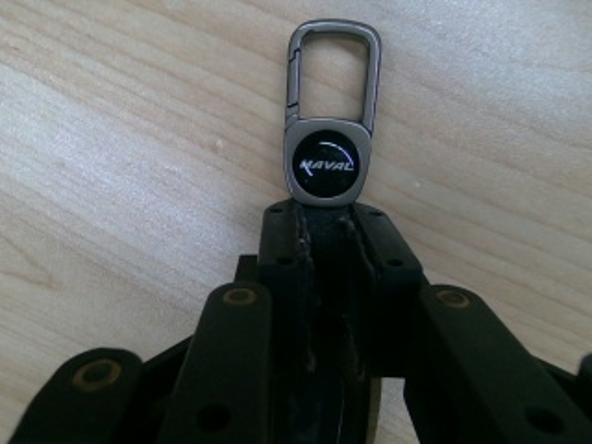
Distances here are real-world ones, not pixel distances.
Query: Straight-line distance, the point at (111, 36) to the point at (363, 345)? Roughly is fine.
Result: 9 cm.
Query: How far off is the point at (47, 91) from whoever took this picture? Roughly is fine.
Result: 10 cm.
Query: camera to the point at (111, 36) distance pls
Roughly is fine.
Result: 9 cm.
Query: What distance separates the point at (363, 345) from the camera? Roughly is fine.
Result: 8 cm.
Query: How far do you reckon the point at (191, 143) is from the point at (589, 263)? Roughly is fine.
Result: 11 cm.
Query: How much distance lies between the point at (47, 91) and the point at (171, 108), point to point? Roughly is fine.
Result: 3 cm.
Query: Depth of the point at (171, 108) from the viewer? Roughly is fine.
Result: 10 cm.
